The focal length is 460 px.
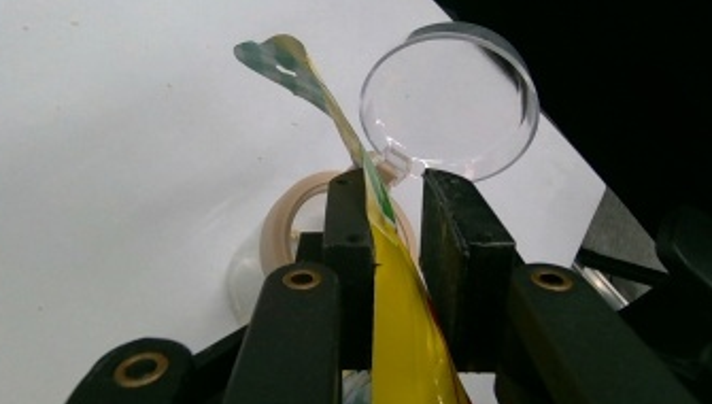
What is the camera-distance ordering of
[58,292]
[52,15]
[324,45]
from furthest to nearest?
[324,45]
[52,15]
[58,292]

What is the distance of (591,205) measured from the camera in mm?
473

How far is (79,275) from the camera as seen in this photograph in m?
0.247

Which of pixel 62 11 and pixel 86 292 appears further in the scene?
pixel 62 11

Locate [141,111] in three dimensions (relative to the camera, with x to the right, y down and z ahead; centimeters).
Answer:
(-13.9, -5.9, 29.7)

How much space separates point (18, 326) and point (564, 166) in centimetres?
46.8

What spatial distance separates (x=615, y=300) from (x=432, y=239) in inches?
60.72

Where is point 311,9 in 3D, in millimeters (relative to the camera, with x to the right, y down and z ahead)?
(-39, -167, 400)

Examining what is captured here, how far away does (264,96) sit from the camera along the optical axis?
34.4 centimetres

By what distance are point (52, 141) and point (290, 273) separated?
255 mm

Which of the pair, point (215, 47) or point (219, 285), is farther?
point (215, 47)

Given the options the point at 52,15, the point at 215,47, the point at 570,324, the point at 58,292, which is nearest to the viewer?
the point at 570,324

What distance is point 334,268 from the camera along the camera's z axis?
82 mm

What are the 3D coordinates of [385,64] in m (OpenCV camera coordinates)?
(0.013, -0.059, 0.199)

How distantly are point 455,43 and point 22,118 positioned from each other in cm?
24.6

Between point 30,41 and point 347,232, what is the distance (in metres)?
0.298

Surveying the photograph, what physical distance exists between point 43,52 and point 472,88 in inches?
10.27

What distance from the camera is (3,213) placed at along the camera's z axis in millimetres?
241

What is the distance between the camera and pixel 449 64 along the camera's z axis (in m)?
0.198

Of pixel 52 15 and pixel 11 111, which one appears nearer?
pixel 11 111

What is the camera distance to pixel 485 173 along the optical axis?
224 mm

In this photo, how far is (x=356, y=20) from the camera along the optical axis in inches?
16.54

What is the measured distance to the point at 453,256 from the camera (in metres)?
0.083
